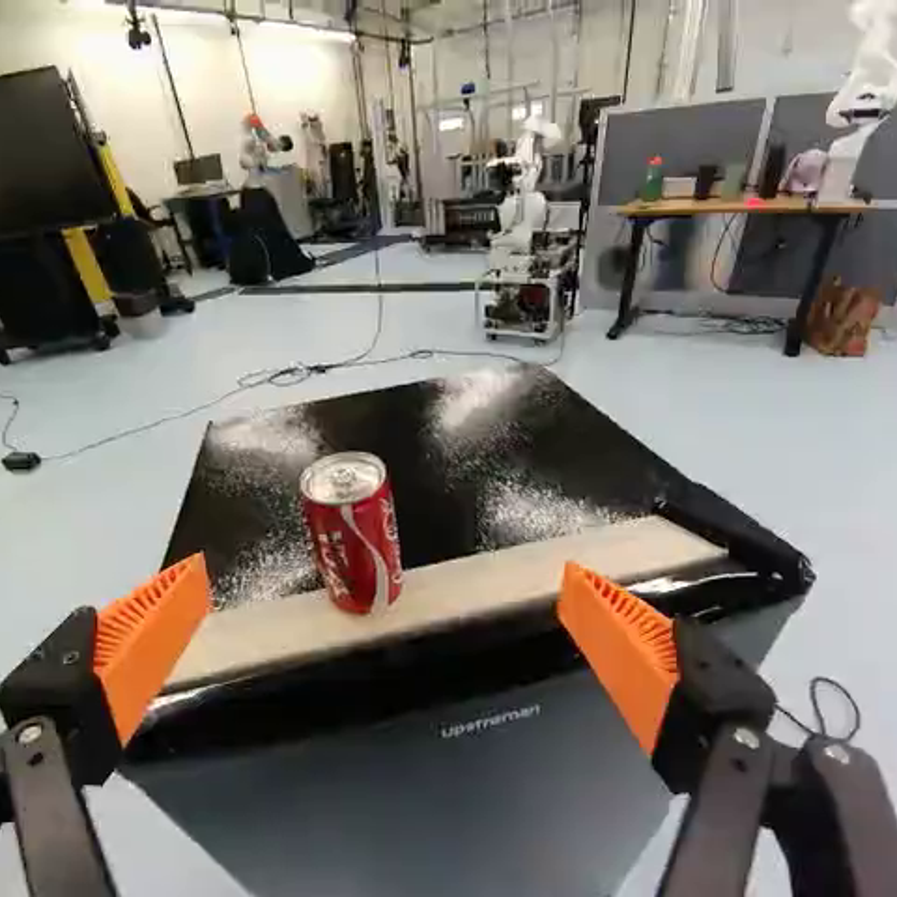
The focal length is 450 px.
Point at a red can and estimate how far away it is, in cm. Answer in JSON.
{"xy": [354, 531], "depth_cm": 27.1}
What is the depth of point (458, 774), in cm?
35.4
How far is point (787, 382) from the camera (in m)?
2.119
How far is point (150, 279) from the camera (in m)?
4.057
